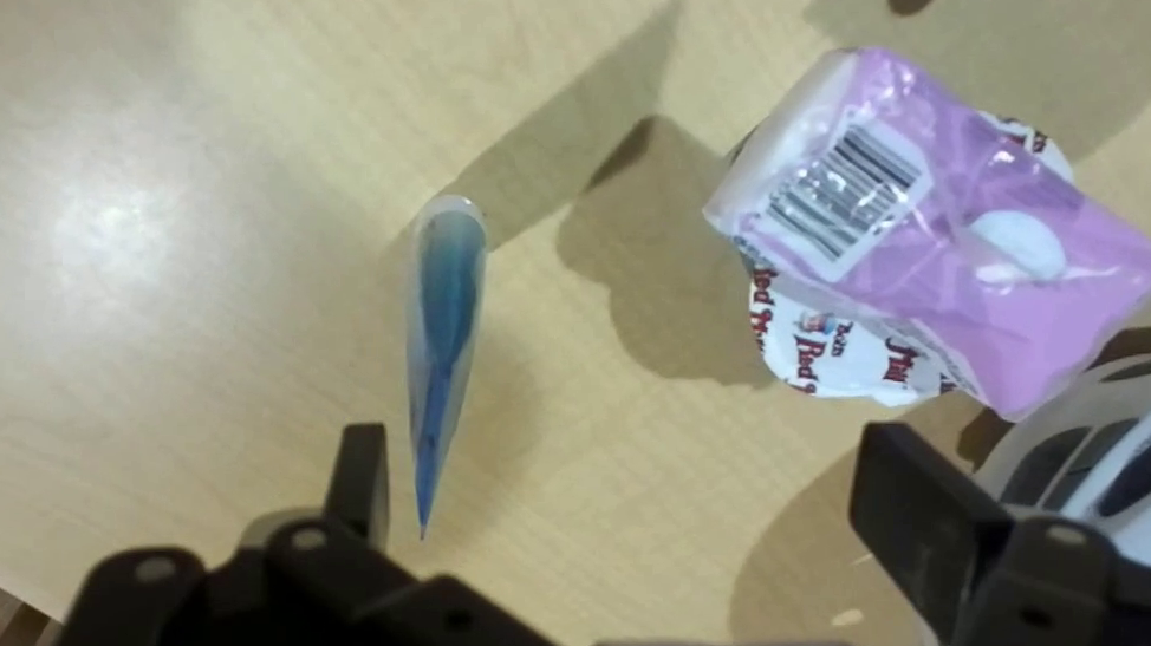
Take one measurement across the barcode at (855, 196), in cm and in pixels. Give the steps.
Actual size ≈ 2.4 cm
Opposite edges: (820, 159), (884, 226)
Size in the image = √((884 − 820)² + (226 − 159)²) = 93 px
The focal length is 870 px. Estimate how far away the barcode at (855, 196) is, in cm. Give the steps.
Depth = focal length × actual size / size in the image = 870 × 2.4 / 93 = 22.5 cm
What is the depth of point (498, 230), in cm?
34.2
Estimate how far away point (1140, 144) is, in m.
0.323
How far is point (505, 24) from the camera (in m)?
0.302
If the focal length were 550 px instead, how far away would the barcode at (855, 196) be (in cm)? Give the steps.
Depth = focal length × actual size / size in the image = 550 × 2.4 / 93 = 14.2 cm
